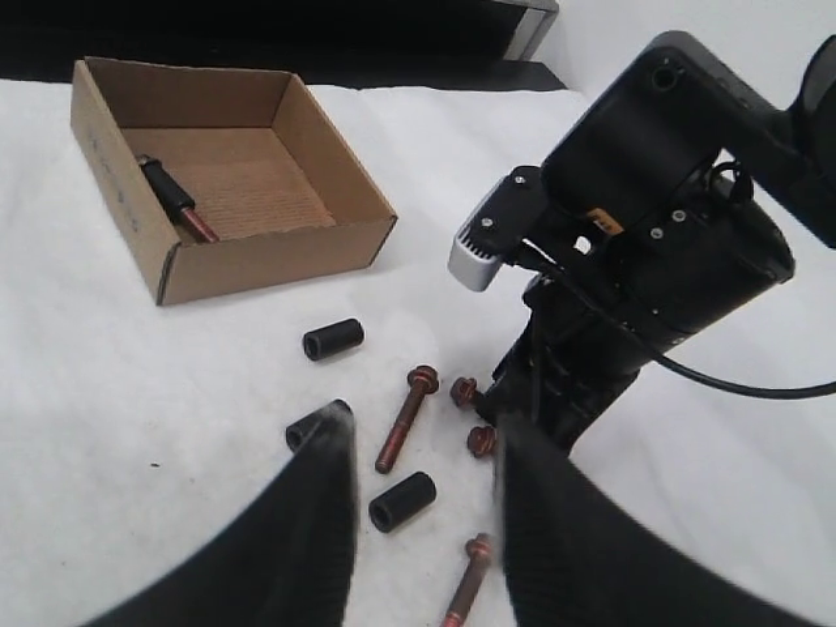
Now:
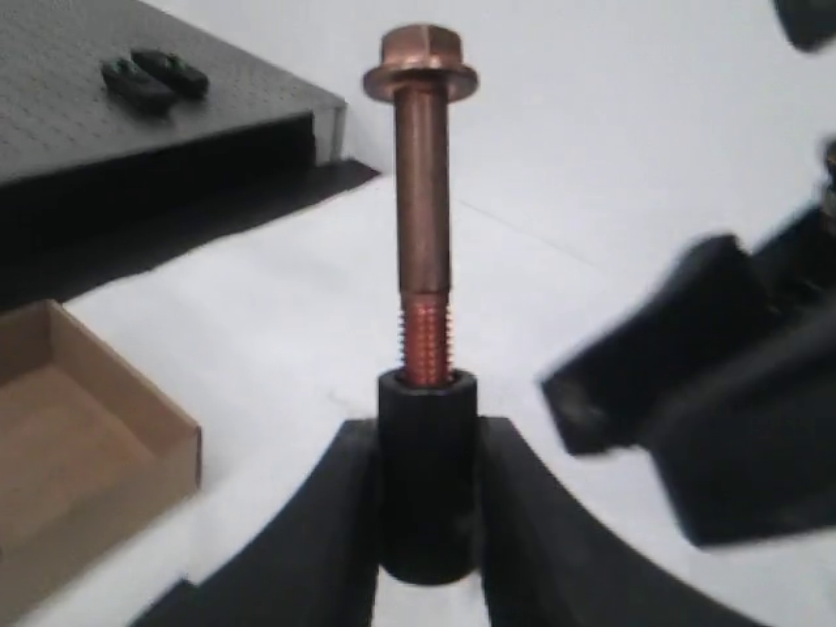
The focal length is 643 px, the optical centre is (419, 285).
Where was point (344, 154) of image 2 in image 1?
[534, 58]
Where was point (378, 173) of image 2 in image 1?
[563, 85]
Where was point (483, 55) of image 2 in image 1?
[720, 2]
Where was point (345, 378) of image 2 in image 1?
hidden
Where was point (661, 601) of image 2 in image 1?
on the gripper
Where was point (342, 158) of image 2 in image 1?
[531, 61]
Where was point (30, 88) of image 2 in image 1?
out of view
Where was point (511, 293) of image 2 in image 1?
hidden
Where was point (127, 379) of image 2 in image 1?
[342, 157]
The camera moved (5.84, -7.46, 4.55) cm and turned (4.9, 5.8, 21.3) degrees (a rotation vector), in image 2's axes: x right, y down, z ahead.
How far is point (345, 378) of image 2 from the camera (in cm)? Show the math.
Same point in image 1: hidden, so can't triangulate
Depth ≈ 49.1 cm
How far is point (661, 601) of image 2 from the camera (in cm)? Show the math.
Same point in image 1: it moves with the camera, so can't triangulate
Depth ≈ 6.3 cm
